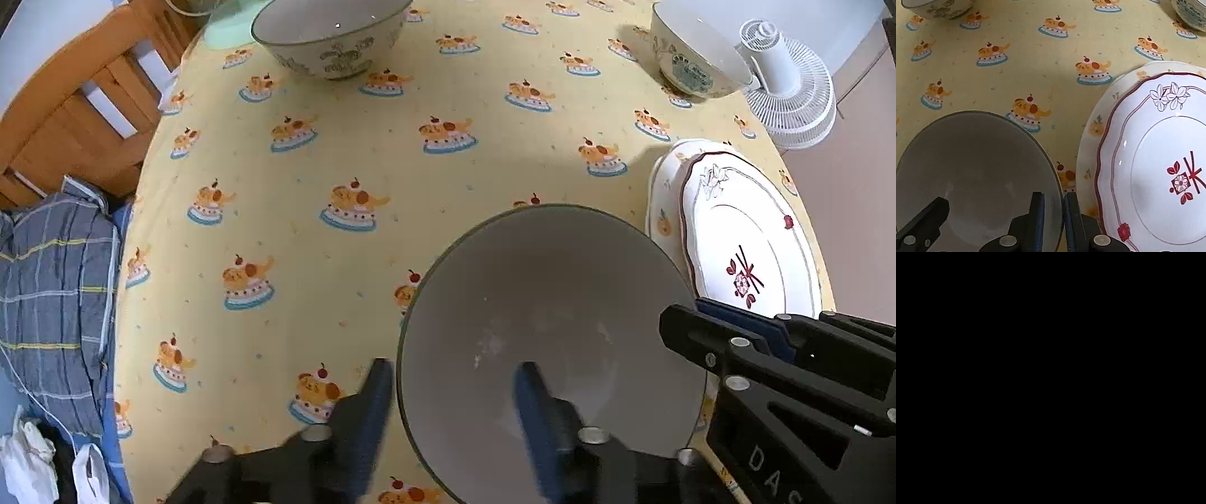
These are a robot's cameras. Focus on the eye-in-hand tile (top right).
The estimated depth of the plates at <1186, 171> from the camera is 0.16 m.
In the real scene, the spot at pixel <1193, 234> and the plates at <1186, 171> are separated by 0.06 m, point to point.
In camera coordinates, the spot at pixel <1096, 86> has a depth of 0.21 m.
